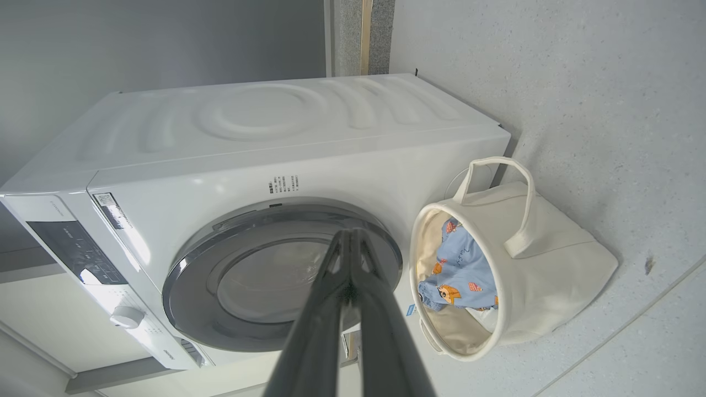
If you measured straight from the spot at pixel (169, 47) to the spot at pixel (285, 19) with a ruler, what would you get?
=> Looks like 46.8 centimetres.
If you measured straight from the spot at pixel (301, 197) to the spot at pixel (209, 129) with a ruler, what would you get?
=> Looks like 20.4 centimetres.
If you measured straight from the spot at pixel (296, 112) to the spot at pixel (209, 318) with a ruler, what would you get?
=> Looks like 49.1 centimetres.
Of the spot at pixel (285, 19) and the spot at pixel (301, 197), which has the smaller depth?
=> It looks like the spot at pixel (301, 197) is nearer.
